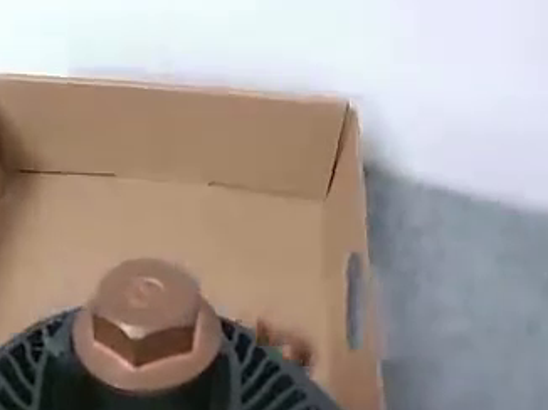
**How far apart, point to point, are pixel column 36, row 86 and pixel column 140, row 392?
A) 30.1 cm
B) 51.8 cm**
A

**I need to know which of pixel column 140, row 392 and pixel column 474, row 106 is farther from the camera.
A) pixel column 140, row 392
B) pixel column 474, row 106**
B

**Give me the depth of pixel column 308, row 331.
A) 37.1 cm
B) 77.9 cm
C) 163.6 cm**
A

**What distance is pixel column 173, row 41 from the camera at?
A) 73.1 cm
B) 24.9 cm
C) 14.5 cm
D) 42.7 cm**
D

